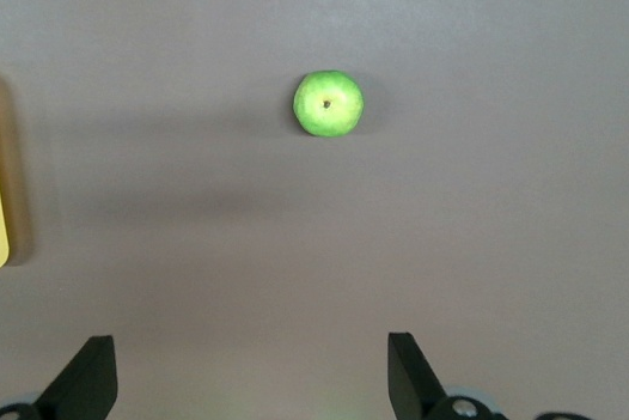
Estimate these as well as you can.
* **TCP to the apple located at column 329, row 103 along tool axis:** 35.3 cm.
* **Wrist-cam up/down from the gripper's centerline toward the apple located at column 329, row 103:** Up.
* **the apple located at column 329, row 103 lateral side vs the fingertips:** Right.
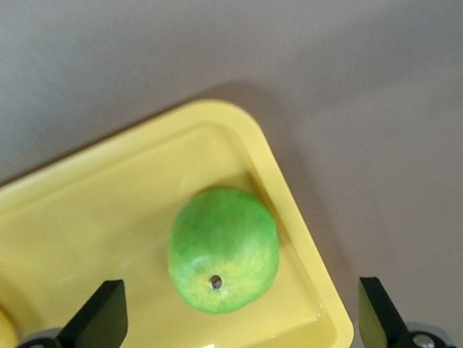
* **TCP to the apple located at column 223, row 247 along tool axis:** 8.4 cm.
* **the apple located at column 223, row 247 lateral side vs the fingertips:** Left.
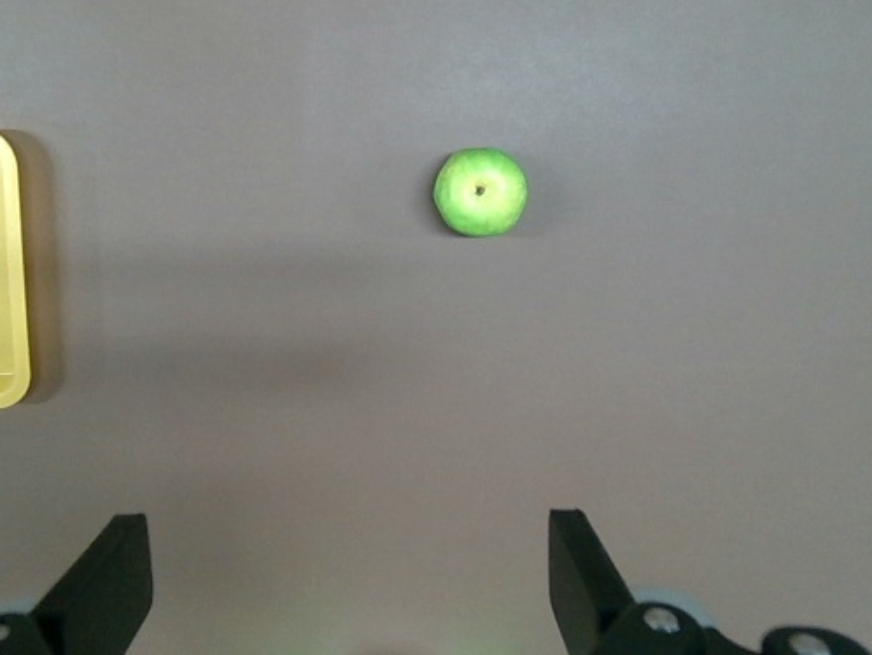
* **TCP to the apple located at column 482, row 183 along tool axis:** 40.4 cm.
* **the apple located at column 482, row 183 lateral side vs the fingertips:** Right.
